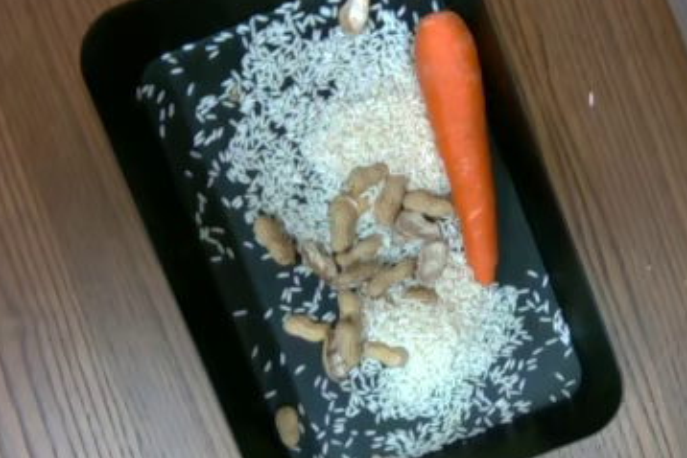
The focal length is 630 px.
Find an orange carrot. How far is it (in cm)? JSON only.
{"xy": [448, 62], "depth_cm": 29.5}
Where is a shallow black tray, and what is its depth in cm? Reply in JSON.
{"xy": [204, 2], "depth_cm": 30.4}
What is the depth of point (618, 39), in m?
0.324
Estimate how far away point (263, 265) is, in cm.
33.2
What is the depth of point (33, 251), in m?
0.334
